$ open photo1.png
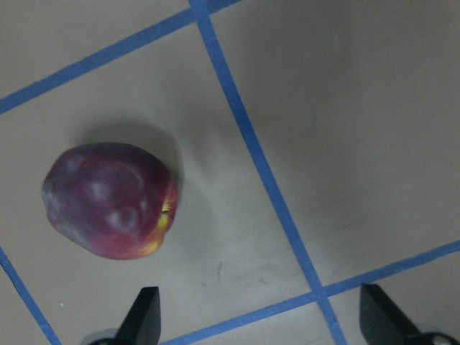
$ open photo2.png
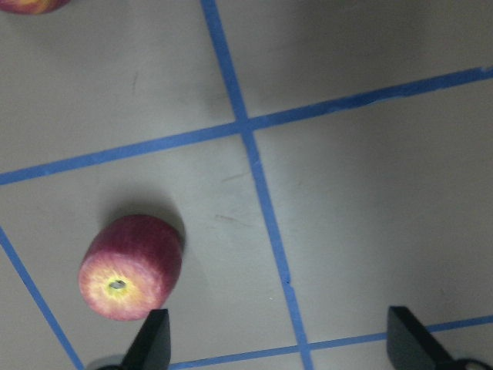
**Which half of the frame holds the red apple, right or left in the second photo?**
left

